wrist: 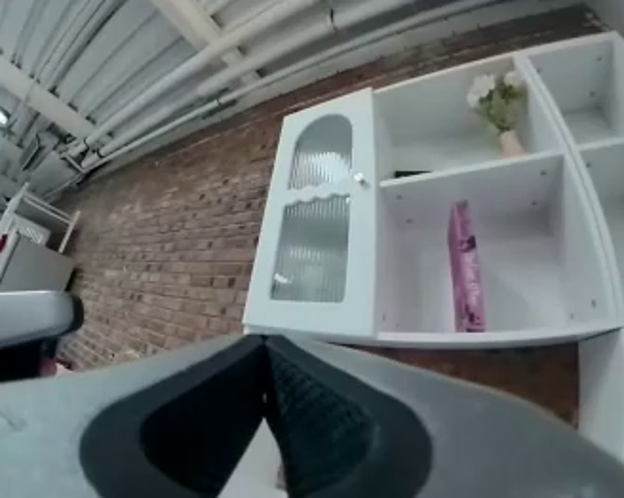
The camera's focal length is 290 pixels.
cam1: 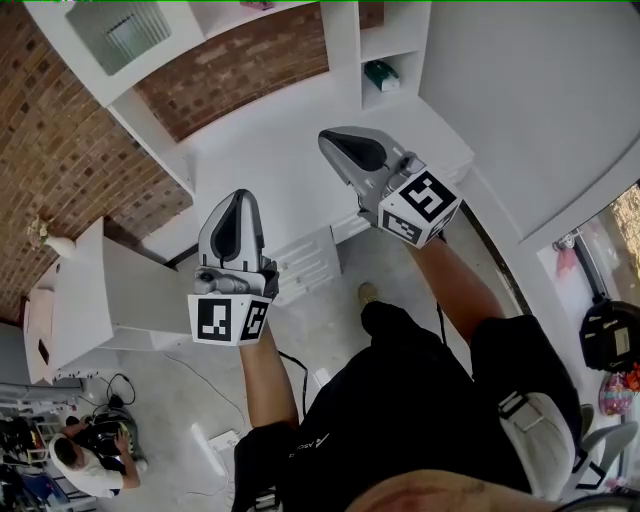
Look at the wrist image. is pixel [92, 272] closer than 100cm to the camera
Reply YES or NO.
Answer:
NO
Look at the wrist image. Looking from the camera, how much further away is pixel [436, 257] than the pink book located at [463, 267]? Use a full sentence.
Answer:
The extra depth of pixel [436, 257] over the pink book located at [463, 267] is 25.6cm.
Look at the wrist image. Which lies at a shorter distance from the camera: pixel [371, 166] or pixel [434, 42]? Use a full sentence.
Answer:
When pixel [371, 166] and pixel [434, 42] are compared by distance to the camera, the closer is pixel [371, 166].
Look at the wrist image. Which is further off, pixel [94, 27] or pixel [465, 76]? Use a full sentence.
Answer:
Of pixel [94, 27] and pixel [465, 76], the more distant from the viewpoint is pixel [94, 27].
